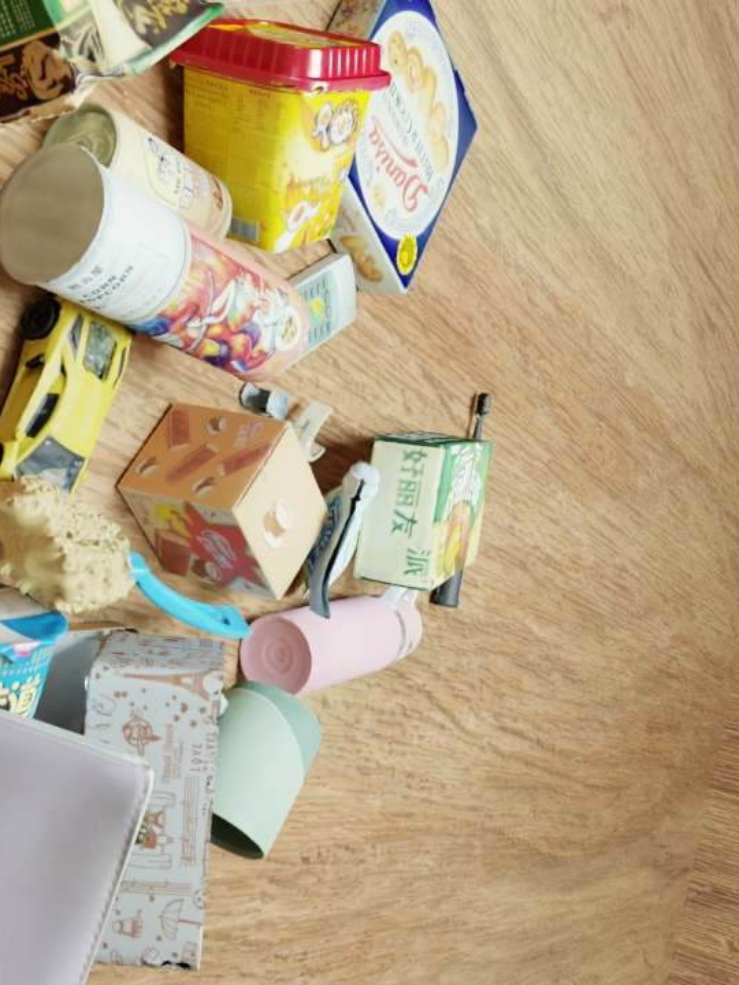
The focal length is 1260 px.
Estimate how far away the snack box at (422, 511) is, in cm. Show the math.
Opposite edges: (434, 433), (409, 588)
Real span across the line of sight: about 13.1 cm
Span in the image = sqrt((434 - 409)^2 + (588 - 433)^2) = 157 px
Depth = focal length * real span / span in the image = 1260 * 13.1 / 157 = 105.1 cm
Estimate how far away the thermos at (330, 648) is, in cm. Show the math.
Opposite edges: (239, 665), (422, 623)
Real span across the line of sight: about 15.1 cm
Span in the image = sqrt((422 - 239)^2 + (665 - 623)^2) = 188 px
Depth = focal length * real span / span in the image = 1260 * 15.1 / 188 = 101.2 cm
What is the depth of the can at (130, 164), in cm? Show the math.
Opposite edges: (57, 117), (232, 209)
Real span across the line of sight: about 11.4 cm
Span in the image = sqrt((232 - 57)^2 + (209 - 117)^2) = 198 px
Depth = focal length * real span / span in the image = 1260 * 11.4 / 198 = 72.5 cm
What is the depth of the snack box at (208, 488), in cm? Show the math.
Opposite edges: (120, 476), (320, 531)
Real span across the line of sight: about 13.5 cm
Span in the image = sqrt((320 - 120)^2 + (531 - 476)^2) = 207 px
Depth = focal length * real span / span in the image = 1260 * 13.5 / 207 = 82.2 cm
